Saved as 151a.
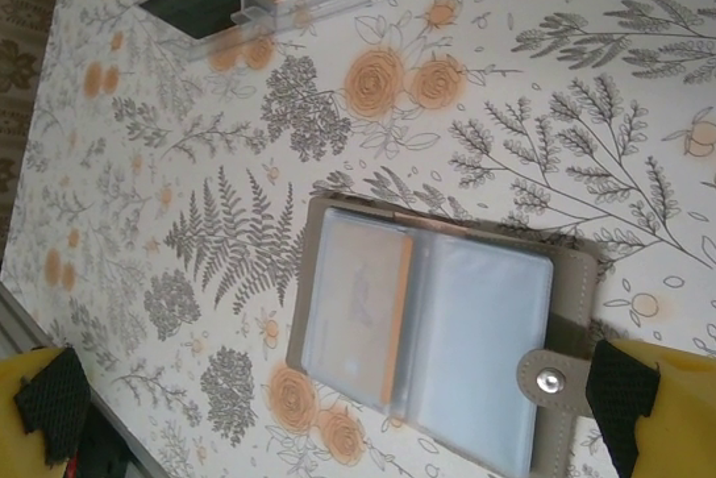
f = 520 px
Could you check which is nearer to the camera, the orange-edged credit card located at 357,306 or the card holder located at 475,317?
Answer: card holder
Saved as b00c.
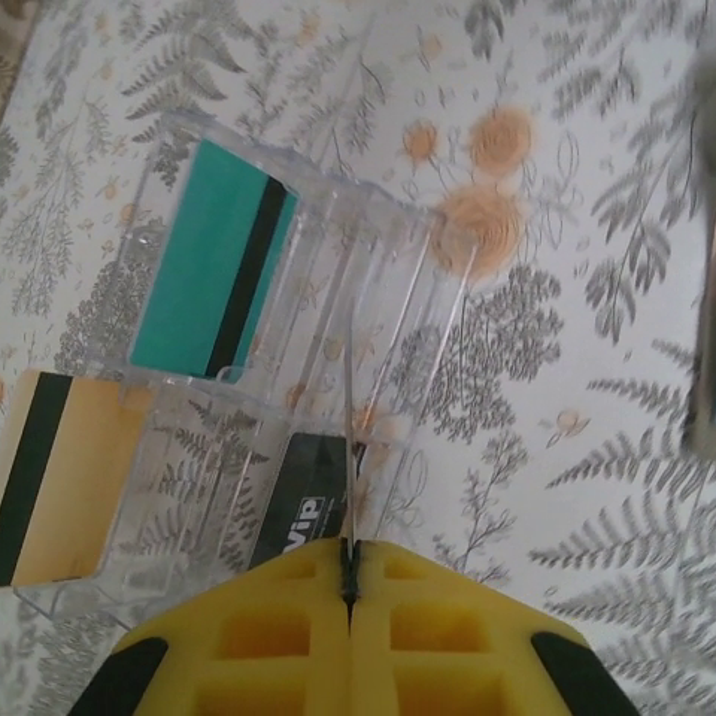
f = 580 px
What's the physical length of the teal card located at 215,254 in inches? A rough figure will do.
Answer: 3
